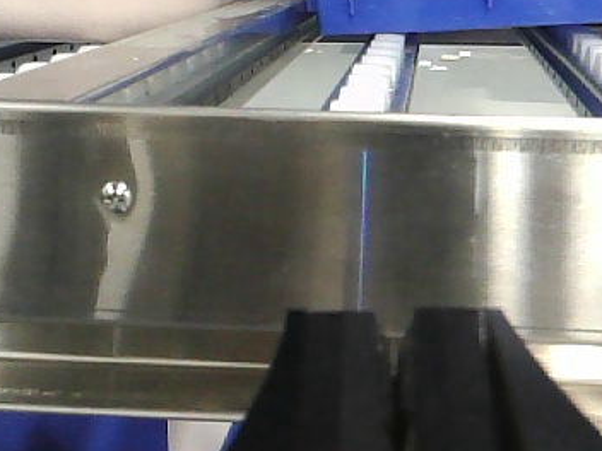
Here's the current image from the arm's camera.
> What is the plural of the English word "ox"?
Oxen
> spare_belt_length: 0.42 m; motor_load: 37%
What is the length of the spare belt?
0.42 m
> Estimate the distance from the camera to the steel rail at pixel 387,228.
about 22.7 cm
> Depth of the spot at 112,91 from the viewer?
about 28.4 cm
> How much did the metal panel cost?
The photo can't show what the panel cost.
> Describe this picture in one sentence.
A shiny metal panel with a screw in it fills most of the view, with blue-framed channels and a row of white rollers behind it and dark, blurry gripper fingers at the bottom.
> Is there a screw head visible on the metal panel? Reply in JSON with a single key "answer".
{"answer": "yes"}
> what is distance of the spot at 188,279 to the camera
about 24.0 cm
